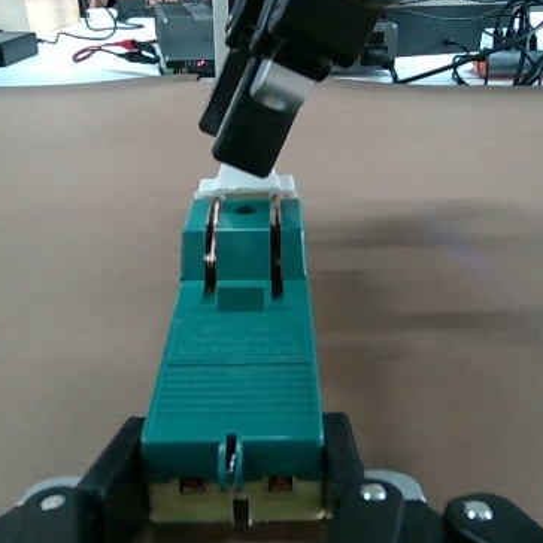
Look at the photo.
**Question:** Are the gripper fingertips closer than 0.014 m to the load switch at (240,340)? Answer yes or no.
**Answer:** No

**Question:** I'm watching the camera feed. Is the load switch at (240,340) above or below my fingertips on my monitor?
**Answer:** Above

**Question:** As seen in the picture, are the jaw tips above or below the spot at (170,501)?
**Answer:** Above

